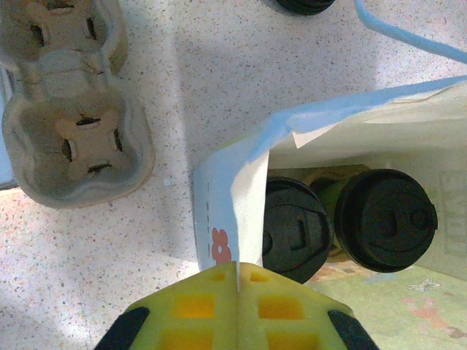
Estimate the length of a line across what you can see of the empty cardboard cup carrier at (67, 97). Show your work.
True size ≈ 9.1 cm
Opposite edges: (5, 111), (125, 85)
Apparent size = √((125 - 5)² + (111 - 85)²) = 123 px
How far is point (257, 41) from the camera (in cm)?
34.1
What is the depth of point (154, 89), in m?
0.316
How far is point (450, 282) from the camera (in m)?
0.230
